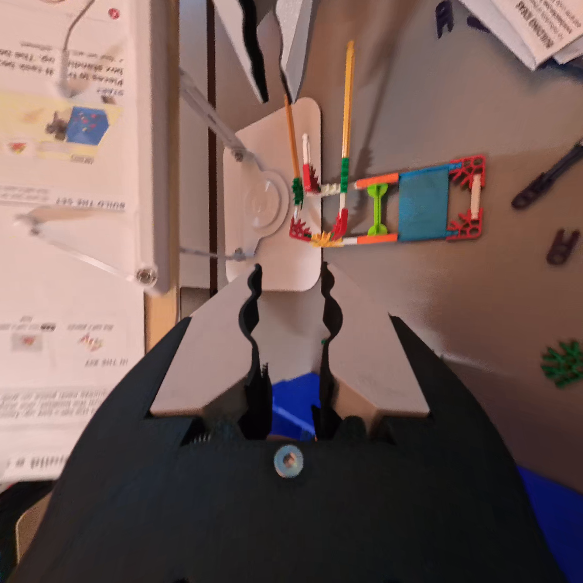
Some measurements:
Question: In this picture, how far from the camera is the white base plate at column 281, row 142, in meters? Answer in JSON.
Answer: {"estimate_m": 0.308}

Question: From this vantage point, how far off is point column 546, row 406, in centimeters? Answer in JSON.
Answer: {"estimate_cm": 18.1}

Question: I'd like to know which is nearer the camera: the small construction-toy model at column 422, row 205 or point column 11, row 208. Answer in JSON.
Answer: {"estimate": "point column 11, row 208"}

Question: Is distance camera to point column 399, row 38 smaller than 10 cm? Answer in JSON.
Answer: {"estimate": false}

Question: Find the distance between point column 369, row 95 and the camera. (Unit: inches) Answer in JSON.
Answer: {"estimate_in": 9.6}

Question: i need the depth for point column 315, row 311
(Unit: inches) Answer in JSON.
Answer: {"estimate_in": 11.6}

